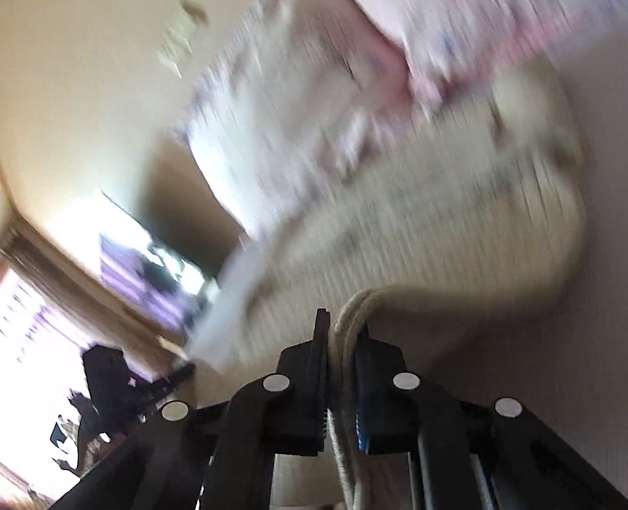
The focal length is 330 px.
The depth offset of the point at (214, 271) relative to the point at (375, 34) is 83.3 centimeters.
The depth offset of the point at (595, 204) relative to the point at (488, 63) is -17.2 centimeters.
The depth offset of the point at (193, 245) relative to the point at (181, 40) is 58.4 centimeters.
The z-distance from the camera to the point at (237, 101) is 51.6 centimeters.
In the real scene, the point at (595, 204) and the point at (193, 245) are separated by 119.4 centimeters, point to point.
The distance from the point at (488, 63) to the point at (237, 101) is 40.5 centimeters.
